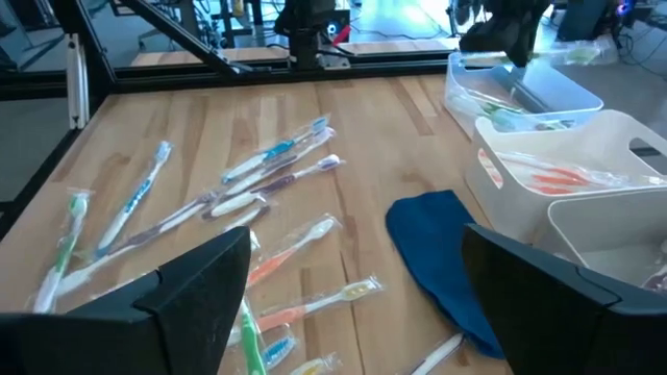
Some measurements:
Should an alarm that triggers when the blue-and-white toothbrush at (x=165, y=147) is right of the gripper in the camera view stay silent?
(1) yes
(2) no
1
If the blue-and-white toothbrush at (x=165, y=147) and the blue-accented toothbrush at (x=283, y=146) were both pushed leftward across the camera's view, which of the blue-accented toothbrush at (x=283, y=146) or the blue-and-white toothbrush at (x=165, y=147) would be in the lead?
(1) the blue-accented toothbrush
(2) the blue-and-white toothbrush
2
